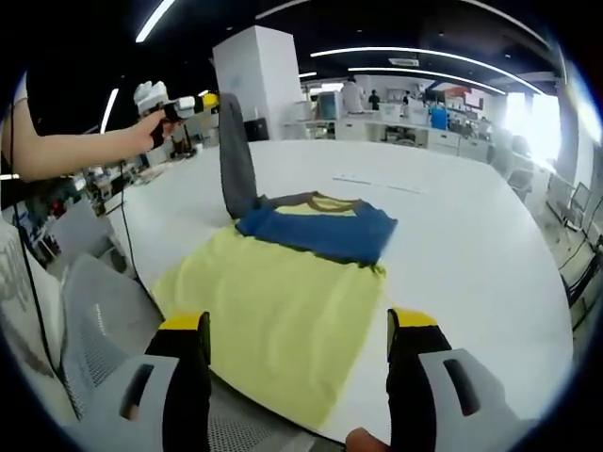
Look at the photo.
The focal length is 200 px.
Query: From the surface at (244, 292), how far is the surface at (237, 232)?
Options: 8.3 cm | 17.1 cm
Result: 17.1 cm
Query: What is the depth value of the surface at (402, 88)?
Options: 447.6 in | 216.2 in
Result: 216.2 in
